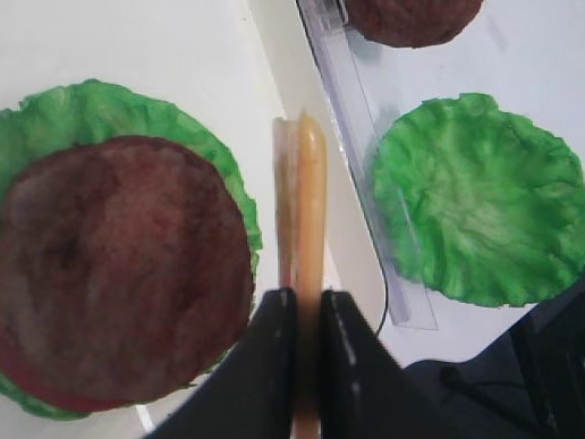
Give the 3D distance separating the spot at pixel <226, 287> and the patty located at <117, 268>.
4.1cm.
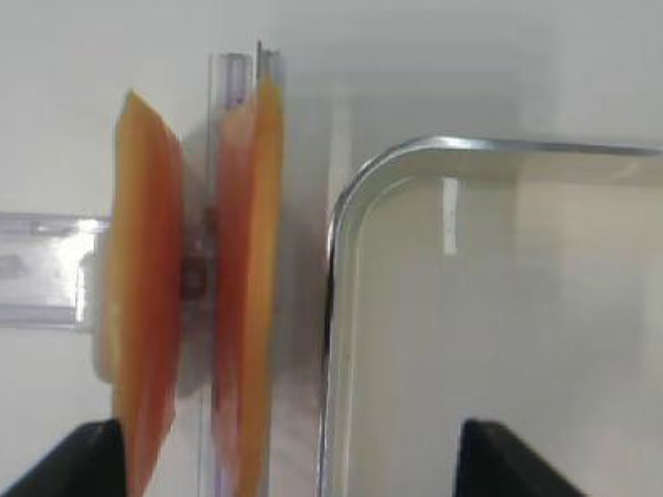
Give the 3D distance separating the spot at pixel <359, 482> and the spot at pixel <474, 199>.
9.7cm.
